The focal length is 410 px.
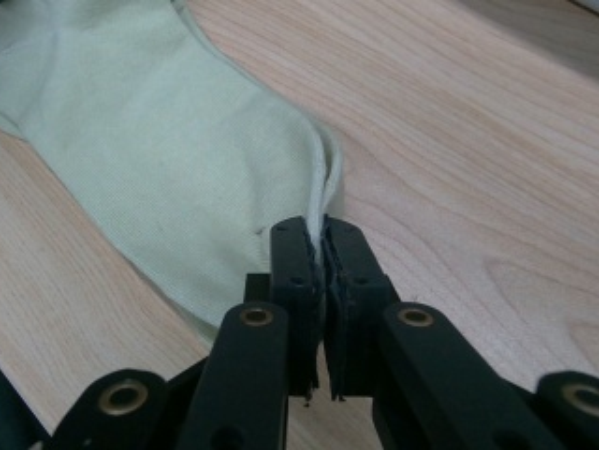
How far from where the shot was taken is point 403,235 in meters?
0.137

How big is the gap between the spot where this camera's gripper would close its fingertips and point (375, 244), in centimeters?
3.3

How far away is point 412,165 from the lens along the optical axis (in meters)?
0.144

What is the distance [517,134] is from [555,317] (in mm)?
62

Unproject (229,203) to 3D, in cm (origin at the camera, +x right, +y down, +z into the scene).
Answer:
(-2.2, -0.7, 12.9)

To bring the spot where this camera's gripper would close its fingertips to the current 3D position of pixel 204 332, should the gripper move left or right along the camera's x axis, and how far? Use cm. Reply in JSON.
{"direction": "left", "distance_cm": 3.1}

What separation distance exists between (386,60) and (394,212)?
2.42 inches

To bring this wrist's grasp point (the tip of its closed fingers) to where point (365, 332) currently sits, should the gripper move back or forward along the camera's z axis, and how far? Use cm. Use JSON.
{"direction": "back", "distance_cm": 3.9}

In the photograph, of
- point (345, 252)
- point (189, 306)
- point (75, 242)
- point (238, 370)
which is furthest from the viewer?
point (75, 242)

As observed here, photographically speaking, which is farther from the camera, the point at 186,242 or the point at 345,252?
the point at 186,242

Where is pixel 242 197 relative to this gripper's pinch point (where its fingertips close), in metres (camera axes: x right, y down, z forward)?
(-0.021, -0.015, 0.016)

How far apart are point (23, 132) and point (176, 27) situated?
7.6 cm

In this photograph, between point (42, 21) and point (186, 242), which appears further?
point (42, 21)

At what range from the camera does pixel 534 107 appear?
14.7 centimetres

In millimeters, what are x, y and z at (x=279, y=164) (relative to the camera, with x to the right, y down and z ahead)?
(-6, -19, 128)

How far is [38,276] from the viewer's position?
143mm

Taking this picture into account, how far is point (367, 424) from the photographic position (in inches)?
4.77

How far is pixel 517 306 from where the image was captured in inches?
5.04

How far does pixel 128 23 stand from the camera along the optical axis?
16.2cm

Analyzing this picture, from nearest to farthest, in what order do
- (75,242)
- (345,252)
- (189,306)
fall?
(345,252), (189,306), (75,242)

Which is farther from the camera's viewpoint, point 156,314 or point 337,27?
point 337,27

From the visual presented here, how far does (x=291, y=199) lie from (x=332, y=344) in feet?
0.166

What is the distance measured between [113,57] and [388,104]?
0.363 feet

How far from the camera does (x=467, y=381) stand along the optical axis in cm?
5.5

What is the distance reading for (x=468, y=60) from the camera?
0.507 ft

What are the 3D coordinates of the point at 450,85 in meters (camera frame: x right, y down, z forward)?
(0.055, -0.051, 0.152)

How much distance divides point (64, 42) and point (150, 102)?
5.1 cm
